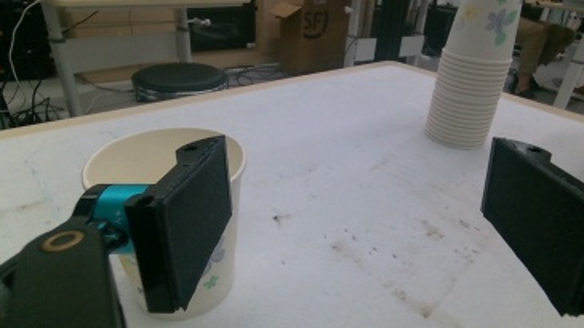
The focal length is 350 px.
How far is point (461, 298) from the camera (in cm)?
20.9
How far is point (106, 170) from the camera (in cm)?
16.7
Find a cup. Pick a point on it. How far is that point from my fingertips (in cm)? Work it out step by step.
Where the fingertips would meet: at (356, 176), depth ≈ 11.4 cm
Cup: at (482, 31), depth ≈ 34.0 cm
Ahead = object depth - fingertip depth = 34.0 - 11.4 = 22.6 cm
Right of the fingertips ≈ 14.4 cm
Down from the fingertips ≈ -12.8 cm
Distance = sqrt(ahead^2 + right^2 + down^2) = sqrt(22.6^2 + 14.4^2 + (-12.8)^2) = 29.7 cm
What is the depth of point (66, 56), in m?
1.436
